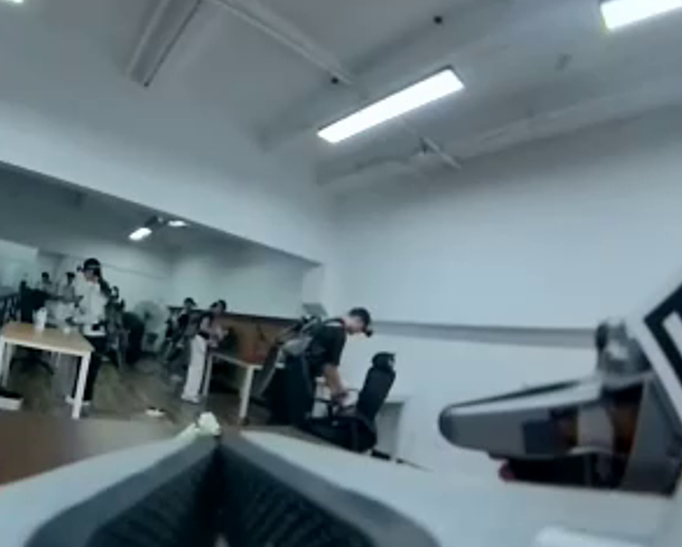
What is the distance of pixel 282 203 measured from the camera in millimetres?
4053

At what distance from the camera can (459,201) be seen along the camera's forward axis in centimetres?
372.3

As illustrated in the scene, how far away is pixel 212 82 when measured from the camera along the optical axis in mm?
2960

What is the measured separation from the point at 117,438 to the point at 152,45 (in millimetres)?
3073

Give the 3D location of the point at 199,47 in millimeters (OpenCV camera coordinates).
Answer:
(-1051, -1928, 2470)

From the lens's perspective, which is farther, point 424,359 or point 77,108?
point 424,359

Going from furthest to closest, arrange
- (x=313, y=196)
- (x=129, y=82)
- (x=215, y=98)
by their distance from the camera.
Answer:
(x=313, y=196), (x=215, y=98), (x=129, y=82)

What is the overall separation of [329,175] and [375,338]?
1997 mm

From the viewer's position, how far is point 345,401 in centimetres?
319.3

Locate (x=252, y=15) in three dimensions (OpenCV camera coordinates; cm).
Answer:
(-50.5, -190.2, 219.0)

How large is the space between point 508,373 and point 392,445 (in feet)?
4.500

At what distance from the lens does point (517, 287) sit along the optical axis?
3.285 metres

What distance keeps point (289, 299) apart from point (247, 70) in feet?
9.488

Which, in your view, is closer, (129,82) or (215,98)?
(129,82)

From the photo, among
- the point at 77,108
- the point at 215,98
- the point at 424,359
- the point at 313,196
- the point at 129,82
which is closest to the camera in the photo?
the point at 77,108

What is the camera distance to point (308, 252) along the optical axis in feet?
14.209

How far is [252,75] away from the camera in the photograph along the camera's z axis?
2908mm

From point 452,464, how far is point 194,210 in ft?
11.392

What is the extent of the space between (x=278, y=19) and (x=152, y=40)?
43.65 inches

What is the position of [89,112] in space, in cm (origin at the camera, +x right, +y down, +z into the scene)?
(-208.7, -146.4, 234.7)

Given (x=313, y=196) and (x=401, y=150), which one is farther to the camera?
(x=313, y=196)

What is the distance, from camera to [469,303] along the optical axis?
3.507 metres

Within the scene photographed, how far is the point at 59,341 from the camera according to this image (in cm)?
216.5
